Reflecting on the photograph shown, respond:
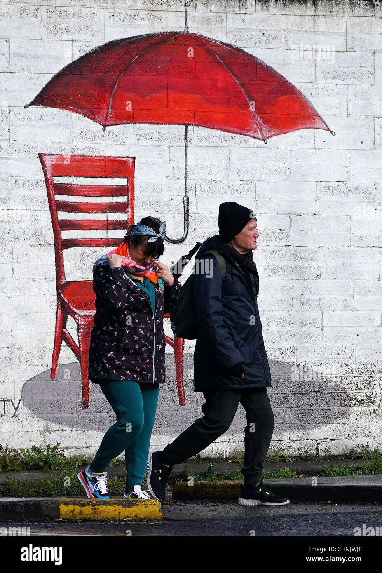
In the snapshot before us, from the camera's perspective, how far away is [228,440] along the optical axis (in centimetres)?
1394

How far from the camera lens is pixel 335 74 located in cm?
1468

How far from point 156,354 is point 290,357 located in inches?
180

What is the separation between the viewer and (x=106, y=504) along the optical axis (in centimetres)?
917

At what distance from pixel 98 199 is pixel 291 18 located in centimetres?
261

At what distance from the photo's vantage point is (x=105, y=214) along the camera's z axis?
14.0m

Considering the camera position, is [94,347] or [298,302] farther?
[298,302]

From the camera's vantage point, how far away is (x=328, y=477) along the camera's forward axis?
11.5 meters

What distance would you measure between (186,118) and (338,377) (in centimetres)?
282

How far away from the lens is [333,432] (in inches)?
560

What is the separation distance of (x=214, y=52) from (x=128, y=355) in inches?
218

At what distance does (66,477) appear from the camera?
11117mm

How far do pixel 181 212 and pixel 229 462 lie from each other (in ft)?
7.74

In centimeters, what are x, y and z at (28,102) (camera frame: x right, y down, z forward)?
(-147, -167, 1380)

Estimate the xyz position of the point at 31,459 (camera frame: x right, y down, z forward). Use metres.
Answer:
(-1.38, 1.49, 13.15)

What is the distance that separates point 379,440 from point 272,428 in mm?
4264

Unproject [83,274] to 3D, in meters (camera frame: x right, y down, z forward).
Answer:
(-0.97, -0.11, 13.82)

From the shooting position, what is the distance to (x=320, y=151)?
14.6m

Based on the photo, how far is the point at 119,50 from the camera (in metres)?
14.1

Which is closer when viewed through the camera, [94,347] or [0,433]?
[94,347]
